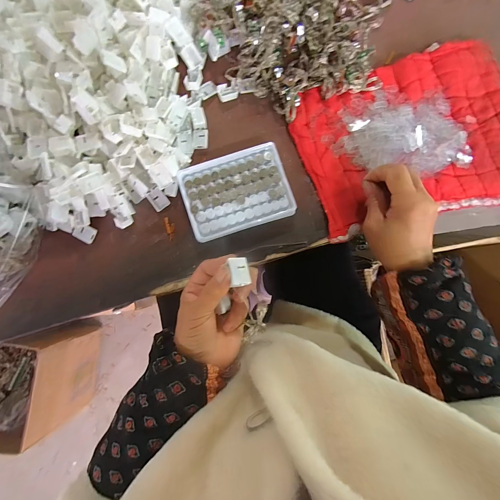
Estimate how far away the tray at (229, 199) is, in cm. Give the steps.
Endpoints: (186, 208), (286, 176)
Actual size: about 13.5 cm
Size in the image = sqrt((286 - 186)^2 + (208 - 176)^2) = 105 px
Focal length: about 260 px
Depth = focal length * actual size / size in the image = 260 * 13.5 / 105 = 33.4 cm
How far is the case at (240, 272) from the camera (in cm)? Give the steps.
Endpoints: (237, 257), (241, 287)
Actual size: about 2.9 cm
Size in the image = sqrt((241 - 237)^2 + (287 - 257)^2) = 30 px
Depth = focal length * actual size / size in the image = 260 * 2.9 / 30 = 25.1 cm
